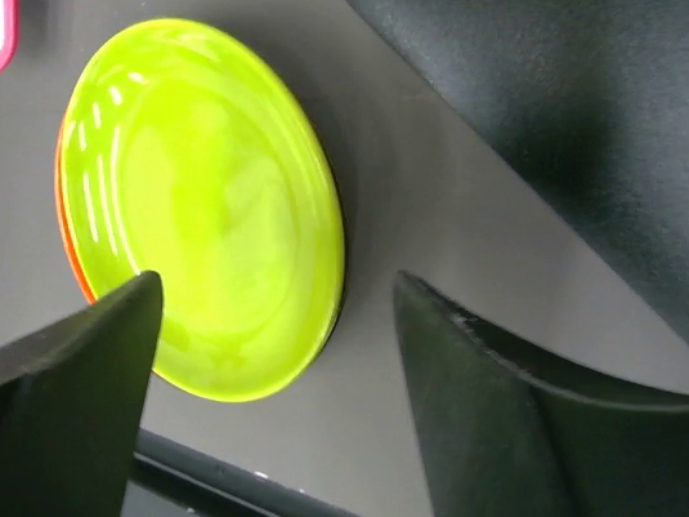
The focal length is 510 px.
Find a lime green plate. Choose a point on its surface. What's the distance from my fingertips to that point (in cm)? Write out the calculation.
Where the fingertips would meet: at (277, 280), depth ≈ 14.9 cm
Lime green plate: at (196, 178), depth ≈ 21.5 cm
Forward = object depth − fingertip depth = 21.5 − 14.9 = 6.6 cm
Right of the fingertips ≈ -3.6 cm
Down from the fingertips ≈ -3.4 cm
Distance = √(forward² + right² + down²) = √(6.6² + (-3.6)² + (-3.4)²) = 8.3 cm
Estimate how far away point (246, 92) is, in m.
0.182
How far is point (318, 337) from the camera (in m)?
0.186
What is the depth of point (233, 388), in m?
0.206
